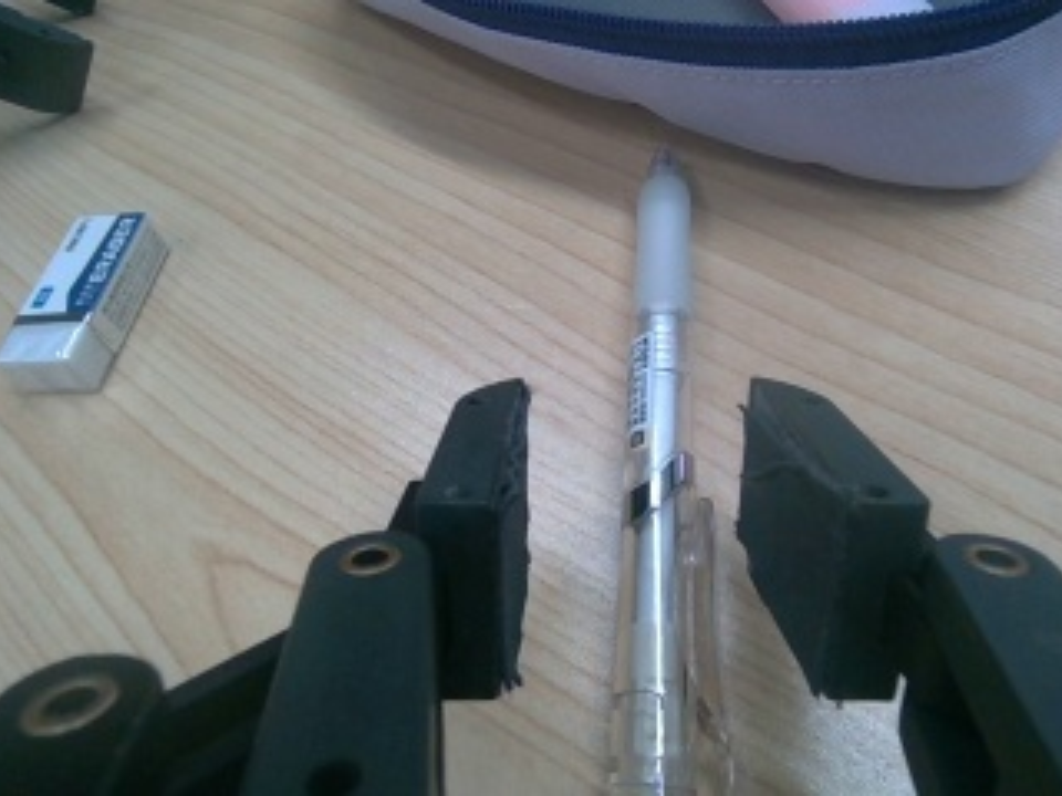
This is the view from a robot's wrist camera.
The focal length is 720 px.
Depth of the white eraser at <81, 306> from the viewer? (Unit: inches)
5.8 inches
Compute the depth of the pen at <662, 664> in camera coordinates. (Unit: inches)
4.0 inches
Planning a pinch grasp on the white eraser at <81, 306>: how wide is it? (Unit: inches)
0.8 inches
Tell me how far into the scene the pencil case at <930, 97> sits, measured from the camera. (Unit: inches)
5.3 inches
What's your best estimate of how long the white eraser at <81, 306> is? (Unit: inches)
1.8 inches
